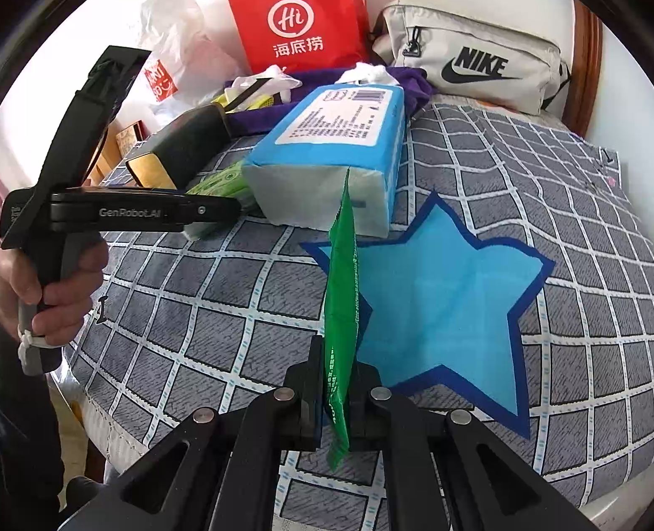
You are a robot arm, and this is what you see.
> Given point (278, 218) and the thin green sachet at (341, 310), return the one closer to the camera.
The nearer one is the thin green sachet at (341, 310).
> How much distance separates the camera from point (500, 332)?
Its depth is about 10.9 centimetres.
> Can you tell me whether point (326, 391) or point (362, 351) is closer to the camera?
Point (326, 391), I think.
> what is distance between point (362, 351) and point (278, 218)
Looks like 10.7 centimetres.
